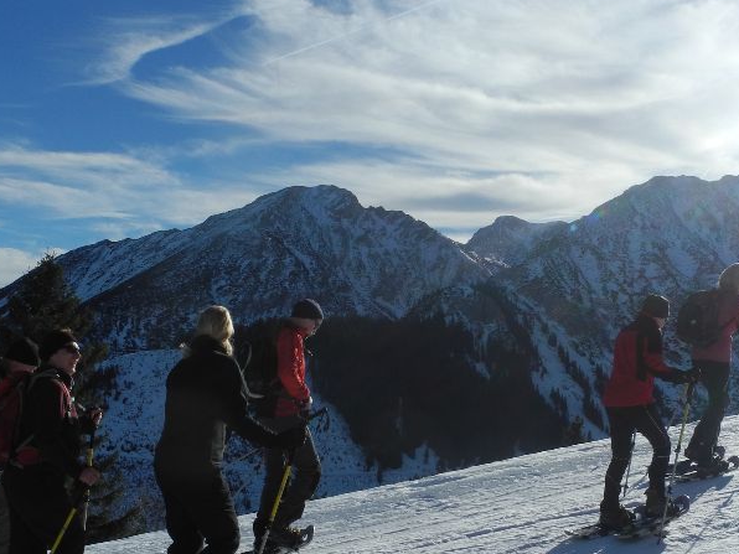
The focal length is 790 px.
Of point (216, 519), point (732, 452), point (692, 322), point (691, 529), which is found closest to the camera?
point (216, 519)

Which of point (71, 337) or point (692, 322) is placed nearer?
point (71, 337)

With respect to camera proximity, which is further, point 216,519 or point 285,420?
point 285,420

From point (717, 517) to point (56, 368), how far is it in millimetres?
5986

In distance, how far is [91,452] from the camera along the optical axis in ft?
23.0

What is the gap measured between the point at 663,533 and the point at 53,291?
22748mm

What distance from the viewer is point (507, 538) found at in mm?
7815

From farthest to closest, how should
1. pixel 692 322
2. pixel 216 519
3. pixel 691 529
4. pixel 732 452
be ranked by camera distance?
pixel 732 452, pixel 692 322, pixel 691 529, pixel 216 519

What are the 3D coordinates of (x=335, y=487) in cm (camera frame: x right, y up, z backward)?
(-294, -1825, -6756)

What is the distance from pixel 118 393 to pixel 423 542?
6725 cm

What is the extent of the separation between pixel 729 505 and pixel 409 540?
10.6ft

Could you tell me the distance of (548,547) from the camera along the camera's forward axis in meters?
7.27

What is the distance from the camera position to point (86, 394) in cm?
2606

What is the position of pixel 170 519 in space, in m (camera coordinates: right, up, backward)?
(-1.38, -1.69, -5.45)

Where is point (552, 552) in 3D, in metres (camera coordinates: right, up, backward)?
(1.67, -2.52, -7.09)

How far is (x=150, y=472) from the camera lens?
191 ft

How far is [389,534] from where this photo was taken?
873 centimetres

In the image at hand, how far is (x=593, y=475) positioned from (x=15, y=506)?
769 cm

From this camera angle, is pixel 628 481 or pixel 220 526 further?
pixel 628 481

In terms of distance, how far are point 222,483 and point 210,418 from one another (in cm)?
50

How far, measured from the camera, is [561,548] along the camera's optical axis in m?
7.17

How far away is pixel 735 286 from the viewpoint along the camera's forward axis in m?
8.63

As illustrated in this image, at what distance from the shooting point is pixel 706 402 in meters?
9.28
